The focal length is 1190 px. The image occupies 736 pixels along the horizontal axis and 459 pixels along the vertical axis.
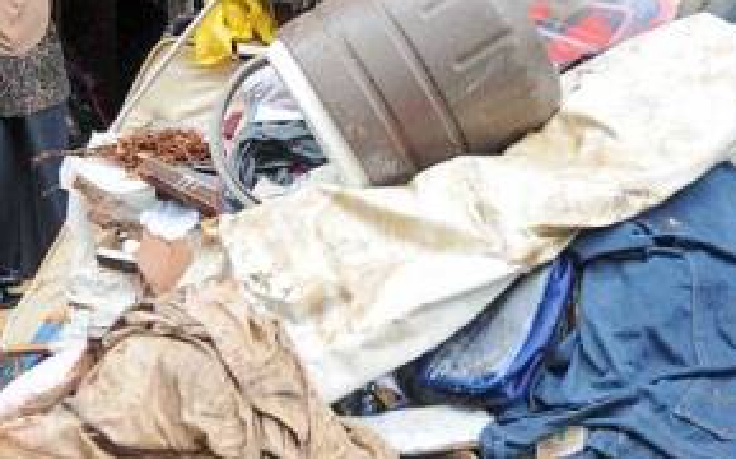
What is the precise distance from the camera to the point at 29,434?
2043mm

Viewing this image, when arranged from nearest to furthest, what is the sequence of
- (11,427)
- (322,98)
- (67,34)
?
(11,427), (322,98), (67,34)

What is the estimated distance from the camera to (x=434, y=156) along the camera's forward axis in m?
2.61

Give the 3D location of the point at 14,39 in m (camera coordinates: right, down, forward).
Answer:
(-1.36, -0.73, 4.51)

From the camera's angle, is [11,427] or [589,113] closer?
[11,427]

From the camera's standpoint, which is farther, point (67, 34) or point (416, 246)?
point (67, 34)

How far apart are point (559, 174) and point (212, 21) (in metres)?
1.65

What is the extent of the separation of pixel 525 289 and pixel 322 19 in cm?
75

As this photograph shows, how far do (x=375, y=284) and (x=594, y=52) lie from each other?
37.5 inches

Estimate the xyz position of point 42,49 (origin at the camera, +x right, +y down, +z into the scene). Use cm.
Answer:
(-128, -71, 463)

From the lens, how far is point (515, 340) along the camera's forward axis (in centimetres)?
233

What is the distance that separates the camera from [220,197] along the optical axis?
2.99m

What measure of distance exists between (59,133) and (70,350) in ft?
8.27

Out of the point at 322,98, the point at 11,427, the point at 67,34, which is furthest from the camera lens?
the point at 67,34

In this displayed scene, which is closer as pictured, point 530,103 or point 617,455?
point 617,455

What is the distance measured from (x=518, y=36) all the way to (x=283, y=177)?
0.78 meters

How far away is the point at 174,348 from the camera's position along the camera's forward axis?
216 cm

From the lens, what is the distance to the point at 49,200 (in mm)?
4770

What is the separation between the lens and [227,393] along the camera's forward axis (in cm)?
211

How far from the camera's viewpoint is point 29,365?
2.97 m

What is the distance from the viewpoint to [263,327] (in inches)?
89.8

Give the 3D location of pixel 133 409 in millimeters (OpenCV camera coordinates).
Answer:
(-407, 311, 2072)

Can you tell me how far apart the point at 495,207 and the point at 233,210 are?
810 mm
